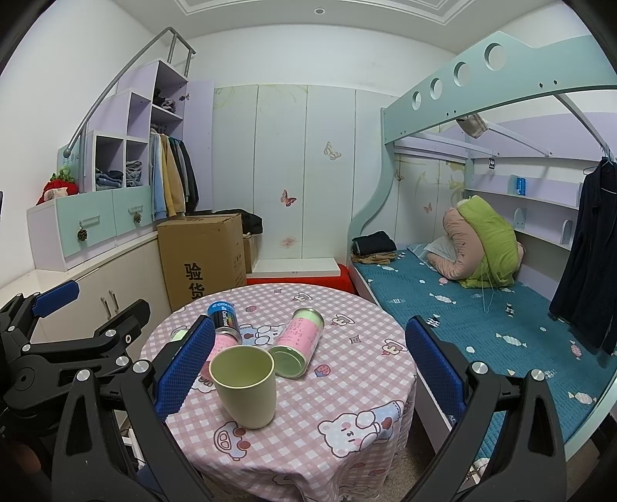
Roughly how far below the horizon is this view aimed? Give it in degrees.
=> 16 degrees
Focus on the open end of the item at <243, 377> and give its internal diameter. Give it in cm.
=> 7.1 centimeters
